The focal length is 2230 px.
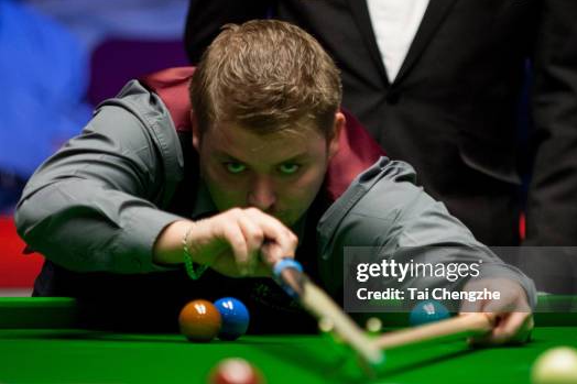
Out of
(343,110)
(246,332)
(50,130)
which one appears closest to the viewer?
(246,332)

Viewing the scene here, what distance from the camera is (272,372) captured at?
3.50 meters

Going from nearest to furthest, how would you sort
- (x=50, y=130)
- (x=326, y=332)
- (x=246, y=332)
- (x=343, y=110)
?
(x=326, y=332) → (x=246, y=332) → (x=343, y=110) → (x=50, y=130)

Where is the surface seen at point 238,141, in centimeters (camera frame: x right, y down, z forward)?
(-10, -10, 455)

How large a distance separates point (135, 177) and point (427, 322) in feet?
2.65

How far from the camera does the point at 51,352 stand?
3.99m

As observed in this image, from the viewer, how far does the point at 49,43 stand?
11.0m

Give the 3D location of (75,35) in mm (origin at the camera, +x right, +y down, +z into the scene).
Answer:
(-1057, -776, 11080)

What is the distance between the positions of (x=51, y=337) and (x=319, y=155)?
70cm

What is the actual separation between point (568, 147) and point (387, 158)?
1.13 metres

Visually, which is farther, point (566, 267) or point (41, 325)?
point (566, 267)

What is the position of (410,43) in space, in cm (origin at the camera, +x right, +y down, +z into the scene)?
(35, -43, 642)

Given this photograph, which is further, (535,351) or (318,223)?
(318,223)

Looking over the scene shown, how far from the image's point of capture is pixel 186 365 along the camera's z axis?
3676 millimetres

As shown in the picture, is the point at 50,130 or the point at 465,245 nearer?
the point at 465,245

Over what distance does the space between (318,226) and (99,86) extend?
5832mm

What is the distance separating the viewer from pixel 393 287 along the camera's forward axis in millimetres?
5007

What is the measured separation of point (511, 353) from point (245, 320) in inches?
28.9

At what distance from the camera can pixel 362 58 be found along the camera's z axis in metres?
6.37

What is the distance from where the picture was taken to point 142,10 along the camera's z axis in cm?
1107

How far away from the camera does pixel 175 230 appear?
14.7 feet

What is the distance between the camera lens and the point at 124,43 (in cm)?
1099

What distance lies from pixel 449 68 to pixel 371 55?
23 centimetres
